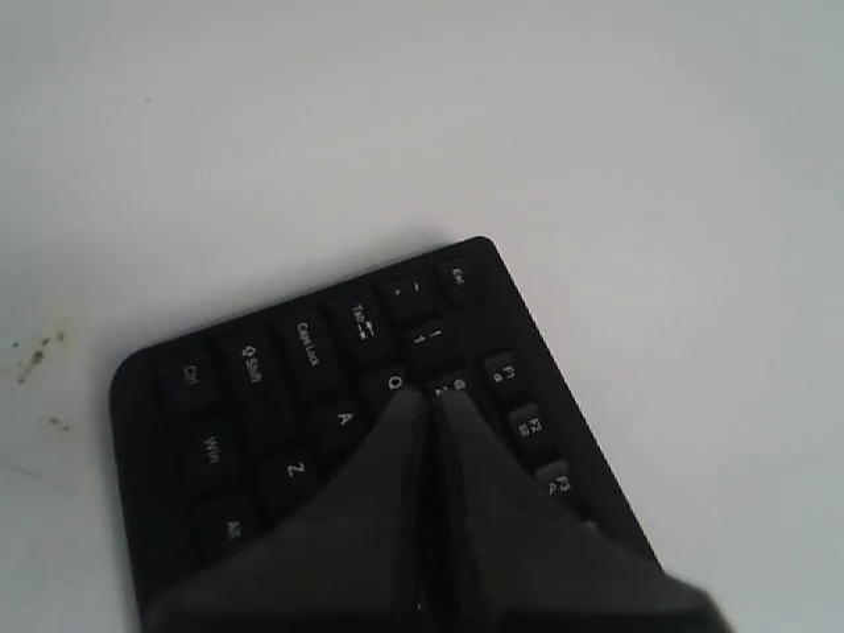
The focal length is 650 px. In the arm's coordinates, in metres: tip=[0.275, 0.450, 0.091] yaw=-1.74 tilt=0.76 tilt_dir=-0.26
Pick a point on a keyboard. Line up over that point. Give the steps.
Keyboard: at (198, 396)
Where the gripper would land: (391, 512)
Offset right in the picture ≈ -0.063 m
Offset up in the picture ≈ 0.033 m
Picture right, in the arm's axes = (cos(yaw), sin(yaw)) = (cos(-1.74), sin(-1.74)) = (-0.168, -0.986)
Picture up, in the arm's axes = (-sin(yaw), cos(yaw)) = (0.986, -0.168)
Move = offset right × picture right + offset up × picture up = -0.063 × (-0.168, -0.986) + 0.033 × (0.986, -0.168) = (0.043, 0.057) m
Goal = tip + move = (0.275, 0.450) + (0.043, 0.057) = (0.318, 0.507) m
Length of the move = √(0.043² + 0.057²) = 0.071 m
Lined up already (within 0.02 m)? 0.071 ≥ 0.02, so no
